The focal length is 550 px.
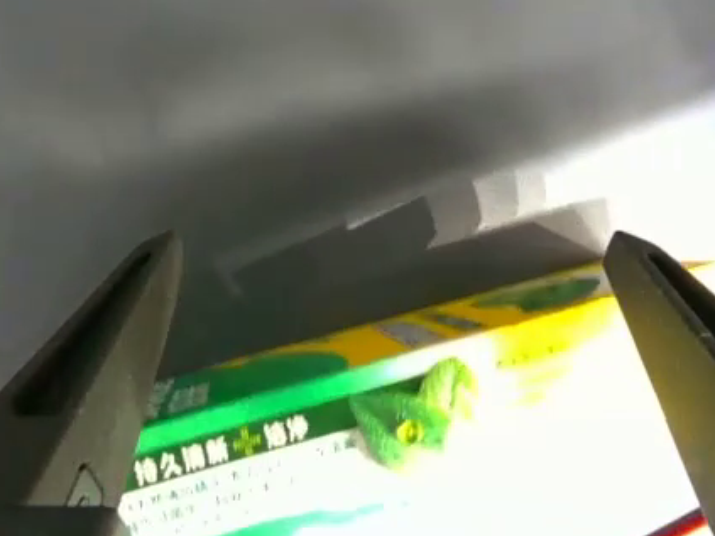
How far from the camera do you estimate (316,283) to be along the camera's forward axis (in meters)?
0.160

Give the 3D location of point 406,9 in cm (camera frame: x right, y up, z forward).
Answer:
(1.4, 7.4, 15.7)

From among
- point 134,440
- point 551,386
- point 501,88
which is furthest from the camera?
point 501,88

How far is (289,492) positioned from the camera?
0.375 ft

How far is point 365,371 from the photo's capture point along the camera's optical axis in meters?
0.117

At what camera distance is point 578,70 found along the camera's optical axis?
0.554ft

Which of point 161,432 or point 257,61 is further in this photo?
point 257,61

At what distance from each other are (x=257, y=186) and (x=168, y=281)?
0.145 ft

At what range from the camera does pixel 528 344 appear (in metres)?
0.124

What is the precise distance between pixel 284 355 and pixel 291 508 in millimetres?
41

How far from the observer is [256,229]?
0.154m

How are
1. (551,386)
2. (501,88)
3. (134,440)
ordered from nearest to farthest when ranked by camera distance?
(134,440) → (551,386) → (501,88)

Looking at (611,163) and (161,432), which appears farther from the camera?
(611,163)

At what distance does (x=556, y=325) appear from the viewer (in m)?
0.126

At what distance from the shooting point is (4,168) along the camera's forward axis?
0.139 metres

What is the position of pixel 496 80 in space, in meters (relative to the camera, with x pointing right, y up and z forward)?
(0.041, 0.056, 0.164)

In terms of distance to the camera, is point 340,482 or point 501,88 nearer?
point 340,482

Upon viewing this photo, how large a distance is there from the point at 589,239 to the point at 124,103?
0.466 feet

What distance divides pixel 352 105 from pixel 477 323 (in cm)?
7.0

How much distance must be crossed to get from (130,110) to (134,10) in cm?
2.6

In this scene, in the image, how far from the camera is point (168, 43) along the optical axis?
0.476 ft

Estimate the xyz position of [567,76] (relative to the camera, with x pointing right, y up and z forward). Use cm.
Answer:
(6.4, 5.8, 16.8)
